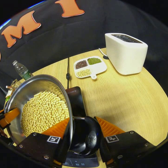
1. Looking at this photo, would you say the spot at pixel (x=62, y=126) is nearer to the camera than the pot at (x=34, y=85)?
Yes
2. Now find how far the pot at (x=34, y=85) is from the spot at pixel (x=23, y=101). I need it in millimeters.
91
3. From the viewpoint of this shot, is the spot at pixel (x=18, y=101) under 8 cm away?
No
